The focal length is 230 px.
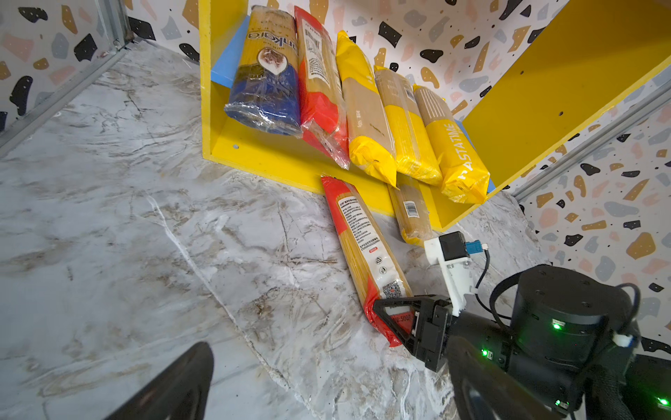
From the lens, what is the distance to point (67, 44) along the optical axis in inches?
15.89

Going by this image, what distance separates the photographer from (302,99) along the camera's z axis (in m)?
0.284

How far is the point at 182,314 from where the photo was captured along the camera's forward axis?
0.884ft

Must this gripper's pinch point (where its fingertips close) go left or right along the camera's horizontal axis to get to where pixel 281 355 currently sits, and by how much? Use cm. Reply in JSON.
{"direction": "left", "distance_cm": 5.9}

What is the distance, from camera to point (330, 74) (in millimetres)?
333

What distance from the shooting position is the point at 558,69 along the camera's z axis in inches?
14.68

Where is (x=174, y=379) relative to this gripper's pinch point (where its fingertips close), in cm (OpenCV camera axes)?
(-4.8, -0.5, -2.1)

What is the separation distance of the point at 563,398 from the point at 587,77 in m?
0.393

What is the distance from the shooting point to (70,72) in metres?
0.419

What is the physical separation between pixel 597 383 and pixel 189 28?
2.533 feet

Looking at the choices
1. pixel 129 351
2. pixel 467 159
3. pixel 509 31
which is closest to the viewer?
pixel 129 351

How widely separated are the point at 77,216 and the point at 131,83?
0.861 ft

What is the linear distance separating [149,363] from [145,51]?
0.533 metres

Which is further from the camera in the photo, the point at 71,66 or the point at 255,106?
the point at 71,66

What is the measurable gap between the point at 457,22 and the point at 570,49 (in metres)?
0.214

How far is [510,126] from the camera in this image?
42.7 cm

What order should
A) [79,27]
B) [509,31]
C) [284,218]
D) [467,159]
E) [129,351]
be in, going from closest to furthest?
[129,351], [467,159], [284,218], [79,27], [509,31]

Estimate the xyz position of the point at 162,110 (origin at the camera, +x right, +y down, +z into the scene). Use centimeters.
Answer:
(-29.2, -18.0, 40.7)

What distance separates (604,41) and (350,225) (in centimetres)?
42.4

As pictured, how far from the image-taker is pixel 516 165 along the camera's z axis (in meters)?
0.404

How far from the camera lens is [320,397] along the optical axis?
0.279 metres

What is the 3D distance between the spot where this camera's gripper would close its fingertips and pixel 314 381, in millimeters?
232

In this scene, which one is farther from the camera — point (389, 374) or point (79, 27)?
point (79, 27)

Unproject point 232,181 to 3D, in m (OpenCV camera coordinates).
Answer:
(-0.163, -0.062, 0.389)

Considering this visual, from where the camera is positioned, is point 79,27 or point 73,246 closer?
point 73,246

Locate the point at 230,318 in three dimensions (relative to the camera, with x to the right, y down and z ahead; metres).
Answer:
(-0.123, 0.110, 0.286)

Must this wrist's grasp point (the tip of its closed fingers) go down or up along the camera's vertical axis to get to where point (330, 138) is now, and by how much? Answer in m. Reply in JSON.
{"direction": "up", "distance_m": 0.145}
